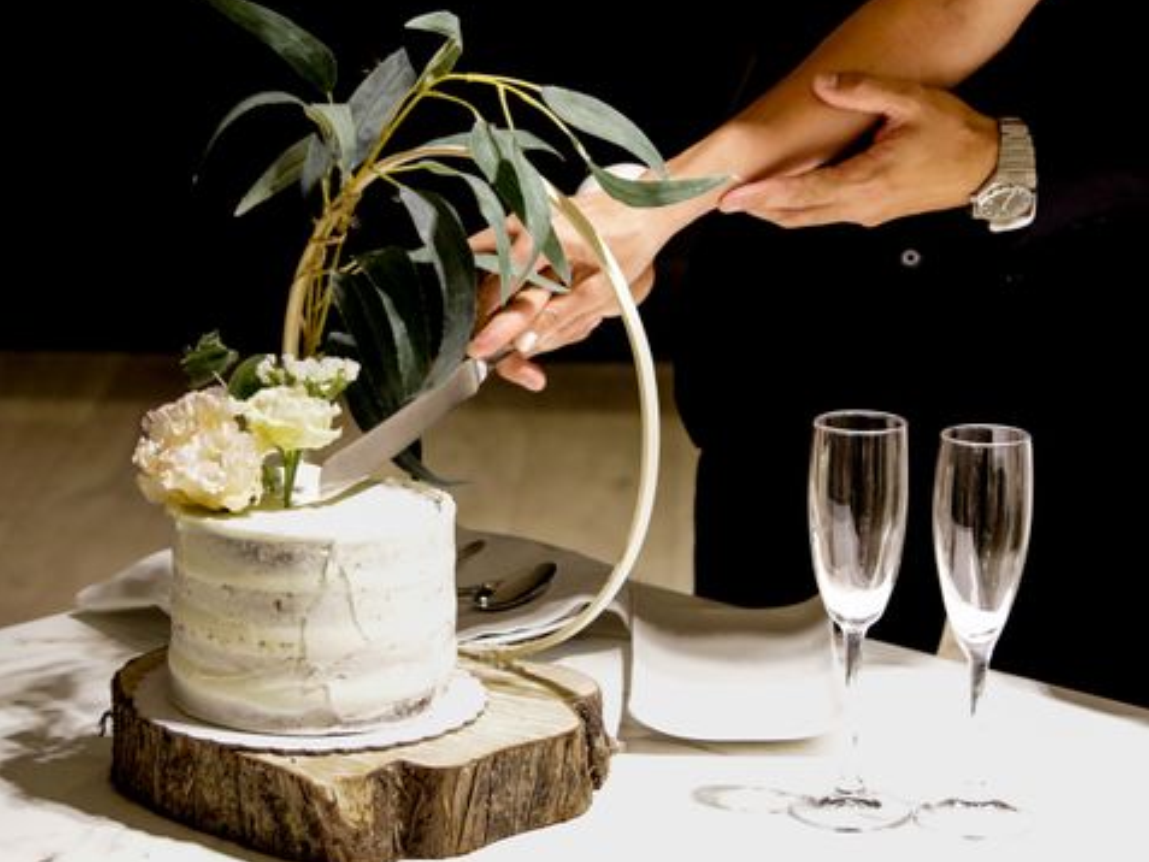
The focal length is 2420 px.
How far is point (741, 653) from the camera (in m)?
1.744
